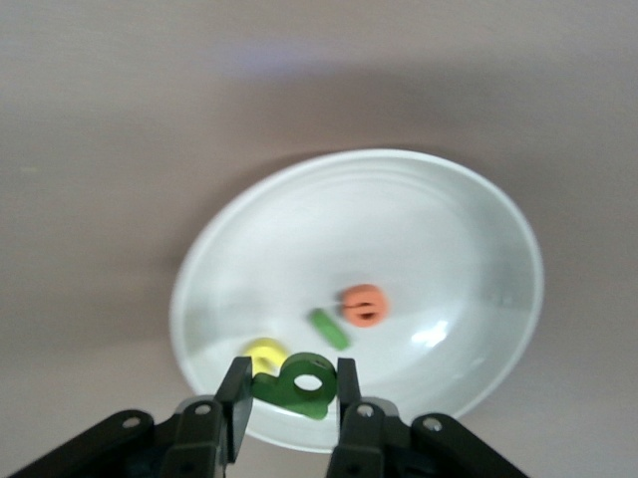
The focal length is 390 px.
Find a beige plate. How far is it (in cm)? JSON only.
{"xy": [399, 219], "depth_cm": 20.4}
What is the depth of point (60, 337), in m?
0.221
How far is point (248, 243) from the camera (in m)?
0.198
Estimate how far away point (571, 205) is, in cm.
21.8
